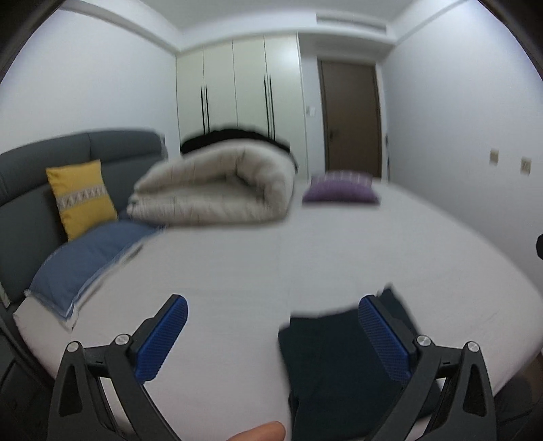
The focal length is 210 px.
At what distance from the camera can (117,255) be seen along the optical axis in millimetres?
698

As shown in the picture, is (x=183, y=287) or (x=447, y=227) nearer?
(x=183, y=287)

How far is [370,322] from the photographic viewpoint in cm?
9.1

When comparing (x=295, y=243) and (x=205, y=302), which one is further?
(x=295, y=243)

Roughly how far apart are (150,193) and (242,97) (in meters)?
1.80

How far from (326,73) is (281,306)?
320.4 cm

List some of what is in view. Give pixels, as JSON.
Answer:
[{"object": "blue pillow", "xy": [88, 257]}]

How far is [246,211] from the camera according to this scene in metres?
0.90

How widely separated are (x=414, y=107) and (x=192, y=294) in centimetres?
279.8

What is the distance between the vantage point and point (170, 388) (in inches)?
9.95

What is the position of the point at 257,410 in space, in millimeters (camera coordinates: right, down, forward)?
(-24, 267, 229)

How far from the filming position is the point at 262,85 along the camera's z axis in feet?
6.56

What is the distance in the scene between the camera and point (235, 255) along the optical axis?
68.9 centimetres

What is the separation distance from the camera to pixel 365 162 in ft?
9.55

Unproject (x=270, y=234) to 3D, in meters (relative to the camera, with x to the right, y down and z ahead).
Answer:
(-0.011, 0.004, 0.819)

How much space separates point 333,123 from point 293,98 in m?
0.90

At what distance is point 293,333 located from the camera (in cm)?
33.9

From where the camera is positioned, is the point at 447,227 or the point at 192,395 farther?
the point at 447,227
